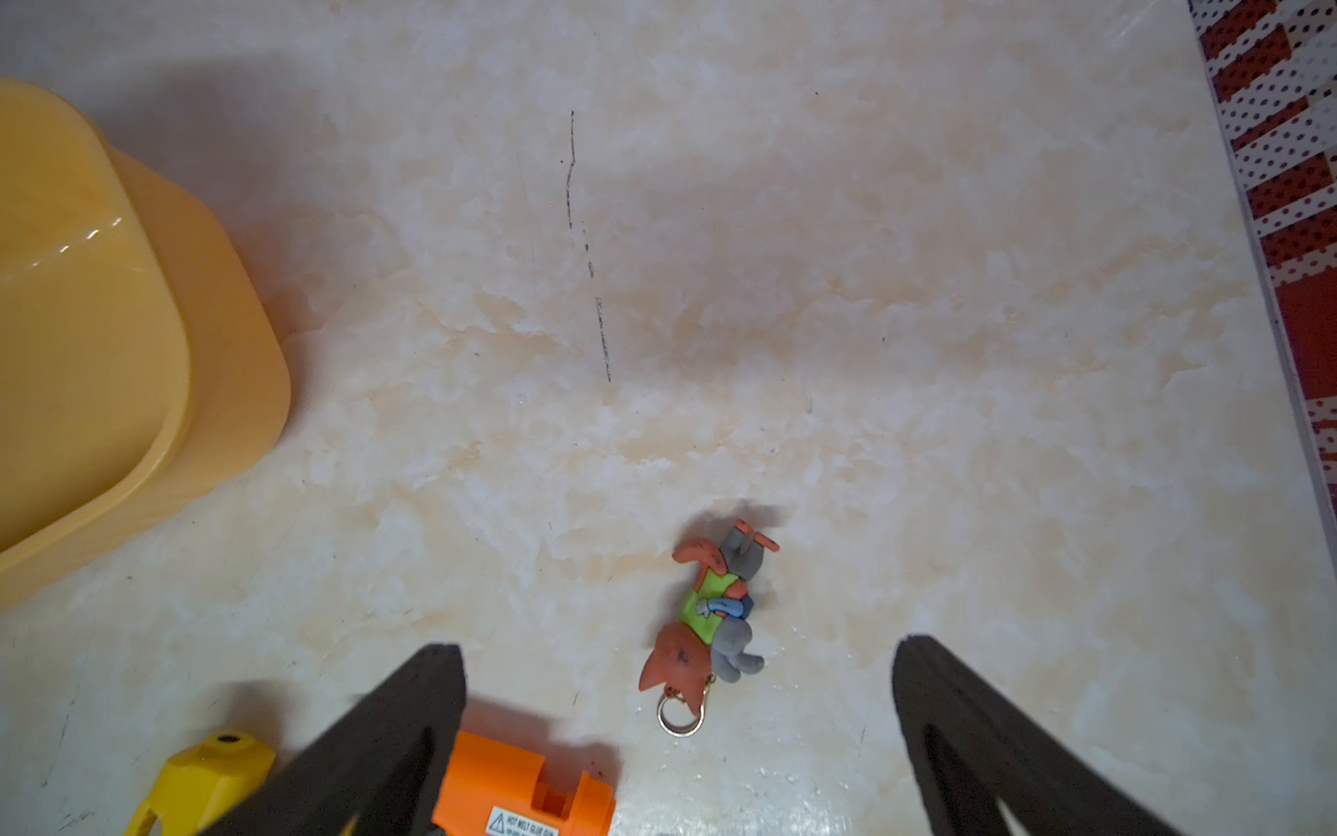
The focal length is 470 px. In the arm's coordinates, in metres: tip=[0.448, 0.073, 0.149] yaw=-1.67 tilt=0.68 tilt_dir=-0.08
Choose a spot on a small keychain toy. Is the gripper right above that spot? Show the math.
Small keychain toy: at (698, 654)
Going straight down, the gripper lands at: (677, 590)
Offset right in the picture ≈ 0.010 m
Offset up in the picture ≈ -0.022 m
Picture right, in the arm's axes = (cos(yaw), sin(yaw)) = (cos(-1.67), sin(-1.67)) = (-0.099, -0.995)
Picture up, in the arm's axes = (-sin(yaw), cos(yaw)) = (0.995, -0.099)
Move = offset right * picture right + offset up * picture up = 0.010 * (-0.099, -0.995) + (-0.022) * (0.995, -0.099) = (-0.023, -0.008) m
Goal = tip + move = (0.448, 0.073) + (-0.023, -0.008) = (0.425, 0.065) m
Length of the move = sqrt((-0.023)^2 + (-0.008)^2) = 0.024 m
Lined up (within 0.02 m)? 0.024 >= 0.02, so no
